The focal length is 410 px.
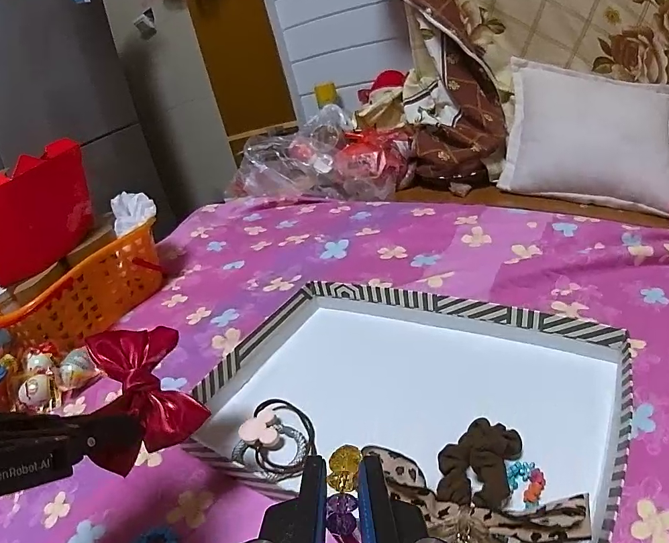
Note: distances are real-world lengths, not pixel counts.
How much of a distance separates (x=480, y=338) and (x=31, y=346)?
0.589 meters

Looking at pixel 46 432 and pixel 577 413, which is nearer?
pixel 46 432

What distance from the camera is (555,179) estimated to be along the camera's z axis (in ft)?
2.469

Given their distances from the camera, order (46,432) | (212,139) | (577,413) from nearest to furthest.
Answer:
(46,432)
(577,413)
(212,139)

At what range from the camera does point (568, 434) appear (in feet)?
0.813

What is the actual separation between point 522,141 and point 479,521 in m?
0.839

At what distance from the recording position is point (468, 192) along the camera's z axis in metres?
0.861

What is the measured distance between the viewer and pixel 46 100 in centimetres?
104.7

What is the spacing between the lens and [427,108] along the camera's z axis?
0.936 m

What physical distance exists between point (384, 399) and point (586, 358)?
18.3cm

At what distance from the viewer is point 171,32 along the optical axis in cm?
139.8

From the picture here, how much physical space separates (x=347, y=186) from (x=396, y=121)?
257 millimetres

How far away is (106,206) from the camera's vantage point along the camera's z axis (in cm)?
127.2

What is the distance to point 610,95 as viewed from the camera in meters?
0.727

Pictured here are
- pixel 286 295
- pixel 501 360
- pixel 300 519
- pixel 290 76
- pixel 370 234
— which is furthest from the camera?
pixel 290 76

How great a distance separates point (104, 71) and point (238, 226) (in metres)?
1.006

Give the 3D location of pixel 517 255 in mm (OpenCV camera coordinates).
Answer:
(229, -29, 490)

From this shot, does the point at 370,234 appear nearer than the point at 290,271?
No

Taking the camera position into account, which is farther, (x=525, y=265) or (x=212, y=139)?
(x=212, y=139)

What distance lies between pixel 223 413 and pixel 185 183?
5.300 feet

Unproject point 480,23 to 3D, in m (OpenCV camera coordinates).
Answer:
(0.336, -0.616, 0.820)

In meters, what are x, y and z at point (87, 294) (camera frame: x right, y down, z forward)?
(-0.371, 0.017, 0.547)

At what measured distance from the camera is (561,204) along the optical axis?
735 mm
